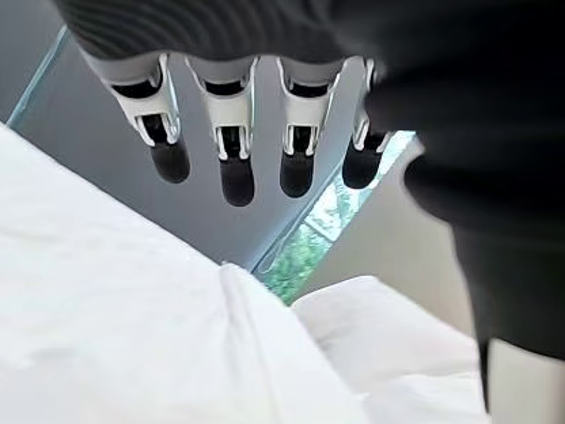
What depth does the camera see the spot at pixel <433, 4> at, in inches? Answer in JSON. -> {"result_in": 1.9}
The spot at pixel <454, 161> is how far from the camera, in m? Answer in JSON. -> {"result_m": 0.057}
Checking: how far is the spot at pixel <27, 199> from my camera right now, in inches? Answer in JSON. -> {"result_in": 23.5}
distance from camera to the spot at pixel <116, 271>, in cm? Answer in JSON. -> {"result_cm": 55.4}
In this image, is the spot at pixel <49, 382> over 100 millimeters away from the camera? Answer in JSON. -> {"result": true}
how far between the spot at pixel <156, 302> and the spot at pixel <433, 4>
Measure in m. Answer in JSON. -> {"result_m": 0.544}
